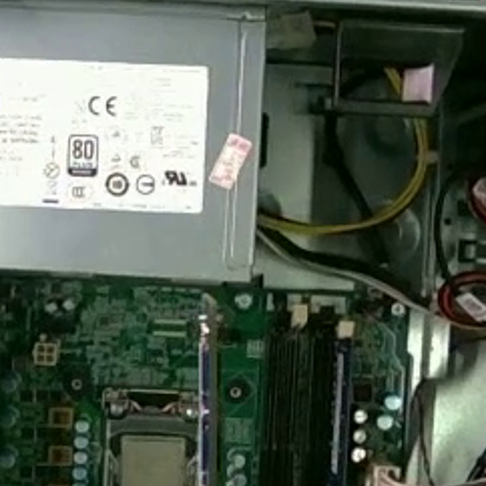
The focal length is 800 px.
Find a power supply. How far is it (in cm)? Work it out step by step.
Location: (53, 147)
Edges: (24, 268), (39, 1)
Size in the image = sqrt((39 - 24)^2 + (268 - 1)^2) = 267 px
Real size: about 7.7 cm
Depth = focal length * real size / size in the image = 800 * 7.7 / 267 = 23.1 cm
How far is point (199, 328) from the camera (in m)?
0.376
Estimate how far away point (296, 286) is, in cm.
38.1
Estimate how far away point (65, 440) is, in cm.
37.6
